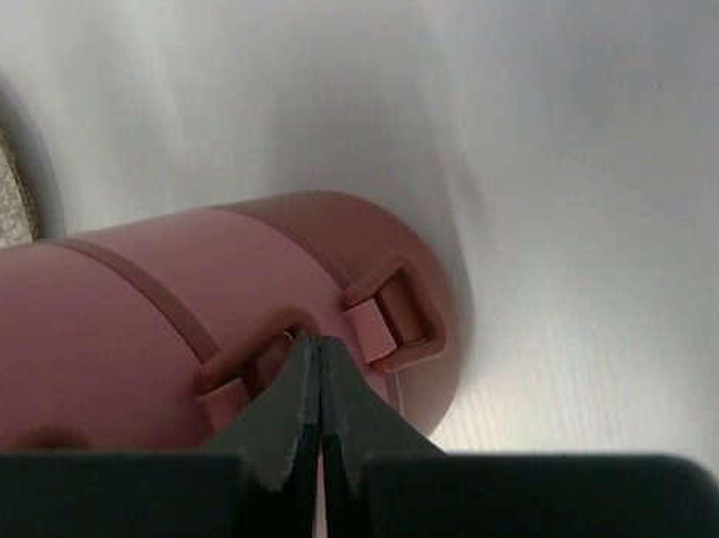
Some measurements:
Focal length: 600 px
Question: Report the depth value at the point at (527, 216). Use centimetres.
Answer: Approximately 26.3 cm.

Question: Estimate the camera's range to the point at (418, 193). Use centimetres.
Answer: Roughly 28.4 cm from the viewpoint.

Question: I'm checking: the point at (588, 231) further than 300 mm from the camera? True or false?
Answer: False.

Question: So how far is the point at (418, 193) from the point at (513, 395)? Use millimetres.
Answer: Estimated: 105 mm.

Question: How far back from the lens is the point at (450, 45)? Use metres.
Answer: About 0.262 m from the camera.

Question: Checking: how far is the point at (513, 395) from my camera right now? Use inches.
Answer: I'd say 11.2 in.

